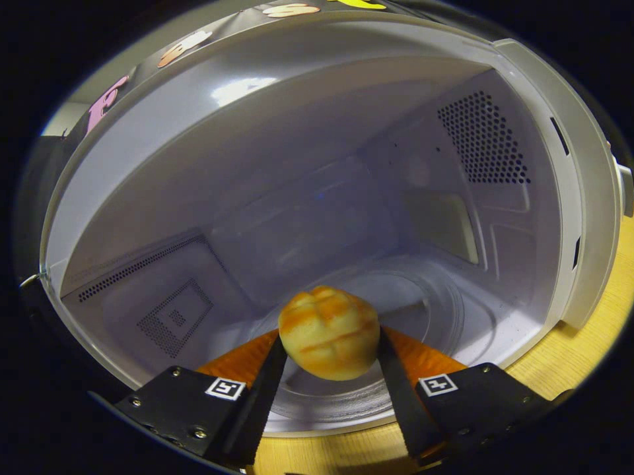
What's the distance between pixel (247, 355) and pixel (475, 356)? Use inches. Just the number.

6.1

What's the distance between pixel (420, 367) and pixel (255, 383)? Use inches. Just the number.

2.9

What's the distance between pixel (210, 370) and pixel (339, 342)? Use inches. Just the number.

2.7

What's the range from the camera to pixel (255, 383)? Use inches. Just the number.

2.8

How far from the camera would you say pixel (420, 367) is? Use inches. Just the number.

2.8

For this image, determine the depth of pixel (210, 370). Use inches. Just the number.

2.9

